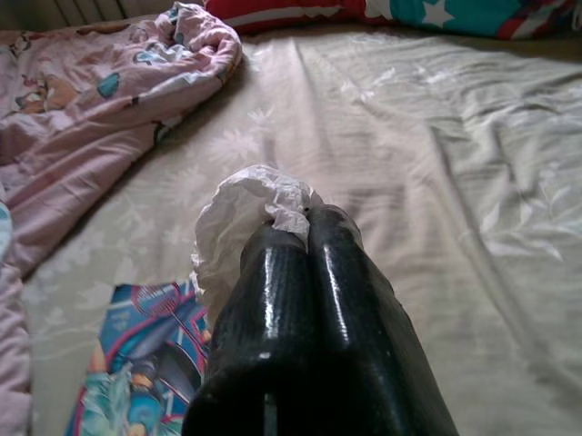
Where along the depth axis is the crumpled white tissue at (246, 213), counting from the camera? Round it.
4 inches
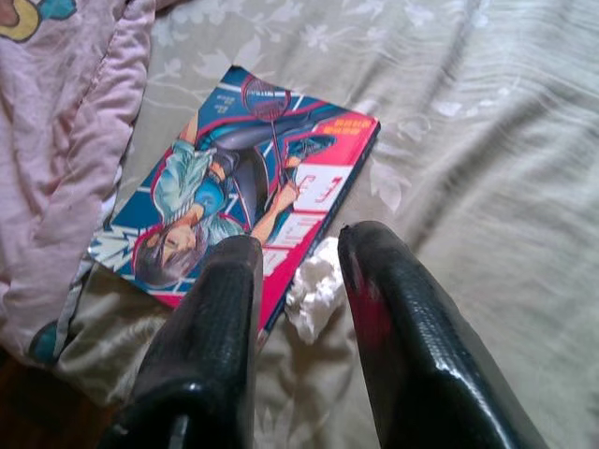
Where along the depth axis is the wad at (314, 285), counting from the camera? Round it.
9 inches
